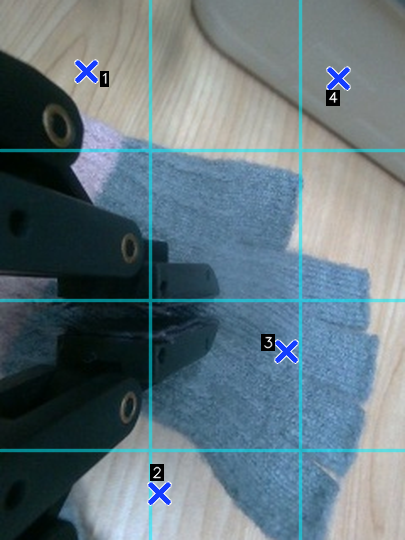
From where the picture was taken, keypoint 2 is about 143 millimetres away.
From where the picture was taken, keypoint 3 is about 102 millimetres away.
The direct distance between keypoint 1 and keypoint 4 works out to 119 millimetres.
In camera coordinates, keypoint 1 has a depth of 157 millimetres.
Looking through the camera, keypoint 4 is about 178 millimetres away.
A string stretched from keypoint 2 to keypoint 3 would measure 86 millimetres.
